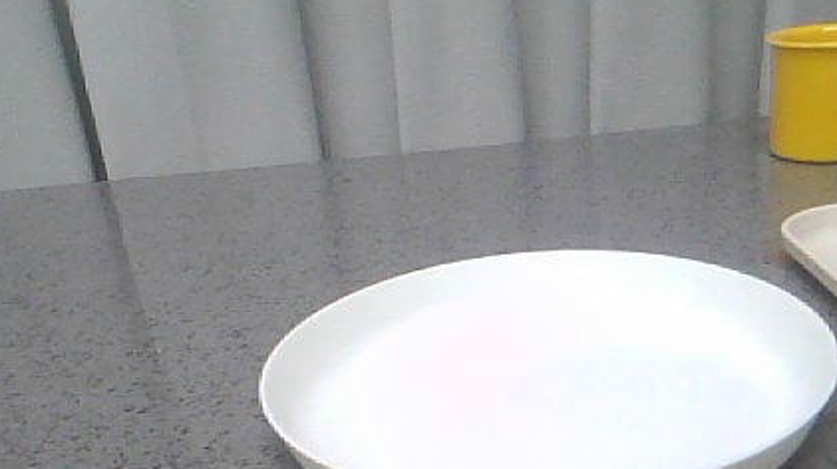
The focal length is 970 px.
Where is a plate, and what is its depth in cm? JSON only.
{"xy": [619, 388], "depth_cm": 33.1}
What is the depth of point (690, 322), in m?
0.366
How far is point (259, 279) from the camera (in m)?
0.478
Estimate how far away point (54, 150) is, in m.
0.687
